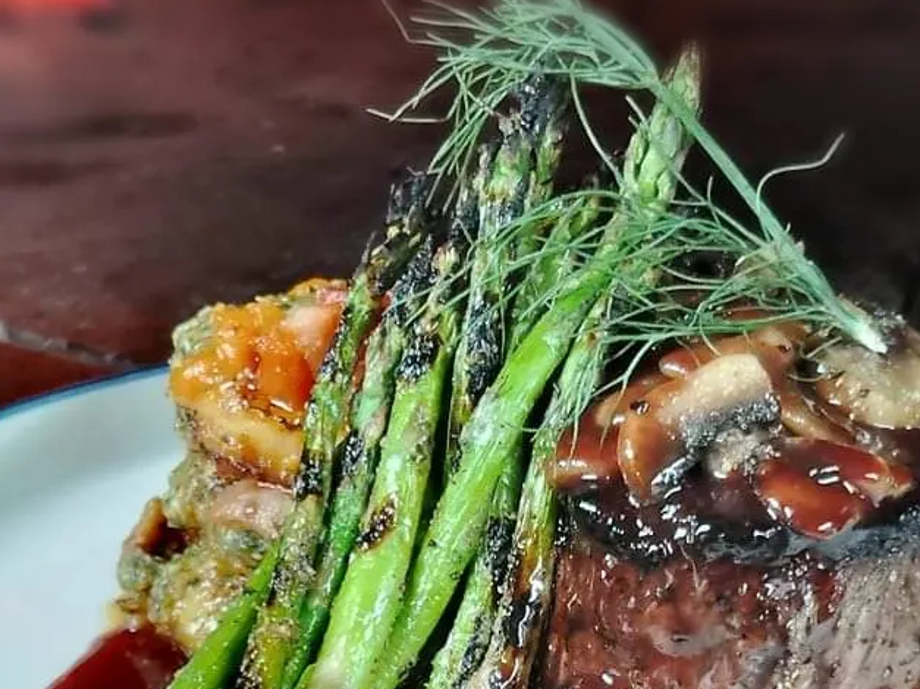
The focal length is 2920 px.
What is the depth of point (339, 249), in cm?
49.4
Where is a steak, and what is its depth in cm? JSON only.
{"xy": [804, 614], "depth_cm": 51.2}
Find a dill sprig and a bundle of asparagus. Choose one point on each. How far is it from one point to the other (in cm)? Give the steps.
Dill sprig: at (624, 68), depth ≈ 47.9 cm
Bundle of asparagus: at (415, 503), depth ≈ 46.9 cm
Gap in the image plane ≈ 8.0 cm
Depth gap = 47.9 - 46.9 = 1.0 cm
Distance = sqrt(gap in the image plane^2 + depth gap^2) = sqrt(8.0^2 + 1.0^2) = 8.1 cm
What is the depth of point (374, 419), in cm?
46.6
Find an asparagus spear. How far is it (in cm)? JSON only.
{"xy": [292, 557], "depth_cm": 48.6}
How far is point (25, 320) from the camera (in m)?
0.56
